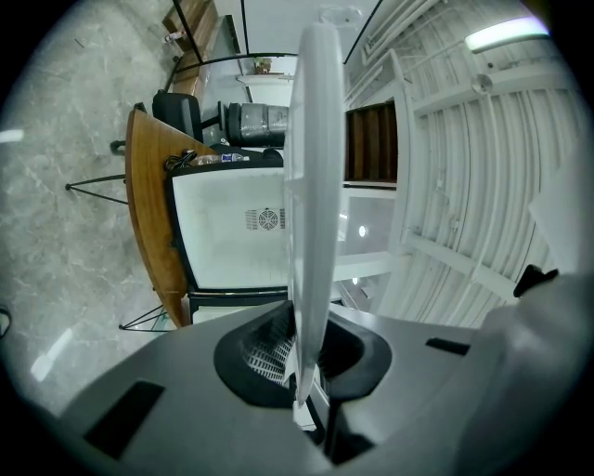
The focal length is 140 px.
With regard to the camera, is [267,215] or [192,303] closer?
[192,303]

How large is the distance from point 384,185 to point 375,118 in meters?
1.07

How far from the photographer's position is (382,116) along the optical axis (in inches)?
59.91

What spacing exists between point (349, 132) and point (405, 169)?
1.25 metres

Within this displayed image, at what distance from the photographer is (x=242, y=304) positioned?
39.7 cm

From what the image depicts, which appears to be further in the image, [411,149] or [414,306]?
[414,306]

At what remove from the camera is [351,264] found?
1574 millimetres

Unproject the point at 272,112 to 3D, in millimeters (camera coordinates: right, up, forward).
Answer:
(-410, 2030, 1877)

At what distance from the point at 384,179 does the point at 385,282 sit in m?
1.53

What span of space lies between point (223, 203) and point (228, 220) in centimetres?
7.8

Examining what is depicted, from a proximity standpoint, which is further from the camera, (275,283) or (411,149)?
(411,149)

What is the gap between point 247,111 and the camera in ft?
5.98

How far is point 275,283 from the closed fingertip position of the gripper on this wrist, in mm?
384

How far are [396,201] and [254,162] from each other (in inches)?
76.36

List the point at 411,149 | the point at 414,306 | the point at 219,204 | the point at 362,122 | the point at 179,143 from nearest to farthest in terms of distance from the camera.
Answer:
the point at 179,143, the point at 219,204, the point at 411,149, the point at 414,306, the point at 362,122

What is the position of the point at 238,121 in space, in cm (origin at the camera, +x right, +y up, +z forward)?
(-99.0, 191.1, 186.8)

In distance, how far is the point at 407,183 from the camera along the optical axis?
1.40 metres

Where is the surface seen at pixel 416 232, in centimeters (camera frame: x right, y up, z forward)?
(163.5, 3.0, 158.7)

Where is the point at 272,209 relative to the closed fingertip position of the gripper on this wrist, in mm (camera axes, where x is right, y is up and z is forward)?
(-112, 160, 466)

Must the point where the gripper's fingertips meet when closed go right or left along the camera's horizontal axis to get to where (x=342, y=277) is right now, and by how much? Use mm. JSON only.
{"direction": "right", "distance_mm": 543}

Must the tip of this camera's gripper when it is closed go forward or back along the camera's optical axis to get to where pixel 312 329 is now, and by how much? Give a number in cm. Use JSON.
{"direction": "back", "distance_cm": 4.3}

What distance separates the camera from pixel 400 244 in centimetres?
162.5

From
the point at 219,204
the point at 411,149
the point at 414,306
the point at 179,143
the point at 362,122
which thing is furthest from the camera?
the point at 362,122

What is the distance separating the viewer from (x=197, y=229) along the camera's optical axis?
0.44 metres

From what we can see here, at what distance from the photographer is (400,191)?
152.5 cm

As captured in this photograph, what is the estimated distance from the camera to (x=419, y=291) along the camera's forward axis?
1494mm

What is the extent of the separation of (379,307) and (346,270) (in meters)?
1.16
